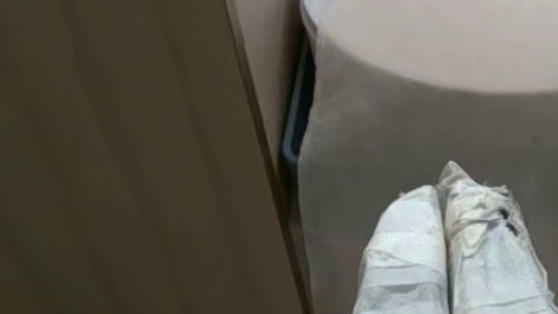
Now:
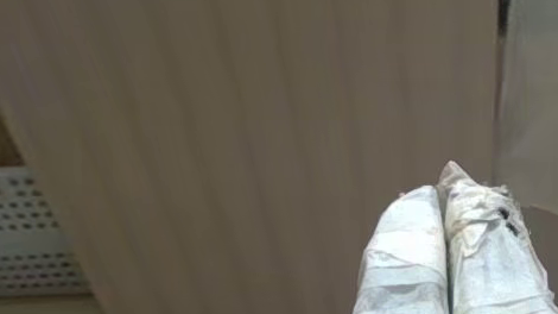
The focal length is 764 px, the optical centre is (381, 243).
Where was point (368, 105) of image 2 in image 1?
[142, 298]
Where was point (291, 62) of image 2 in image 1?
[33, 253]
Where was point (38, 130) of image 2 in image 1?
out of view
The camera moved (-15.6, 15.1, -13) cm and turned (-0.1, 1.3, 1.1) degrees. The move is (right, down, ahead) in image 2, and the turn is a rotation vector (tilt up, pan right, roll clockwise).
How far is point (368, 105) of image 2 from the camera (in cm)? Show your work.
Same point in image 1: (142, 298)
Lens distortion: small
Corrected for the turn = (142, 298) rotated by (0.1, -1.3, -1.1) degrees = (124, 302)
Disparity in x = 124 - 368 = -244 px
Pixels from centre = 124 - 381 = -257 px
Depth = (focal length · move right - pixels from centre · move ahead) / disparity = (764 · (-15.6) - (-257) · (-13)) / (-244) = (-11918.4 - 3341) / (-244) = -15259.4 / (-244) = 62.5 cm
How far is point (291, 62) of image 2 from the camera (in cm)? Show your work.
Same point in image 1: (33, 253)
Lens distortion: small
Corrected for the turn = (33, 253) rotated by (0.1, -1.3, -1.1) degrees = (12, 259)
Disparity in x = 12 - 291 = -279 px
Pixels from centre = 12 - 381 = -369 px
Depth = (focal length · move right - pixels from centre · move ahead) / disparity = (764 · (-15.6) - (-369) · (-13)) / (-279) = (-11918.4 - 4797) / (-279) = -16715.4 / (-279) = 59.9 cm
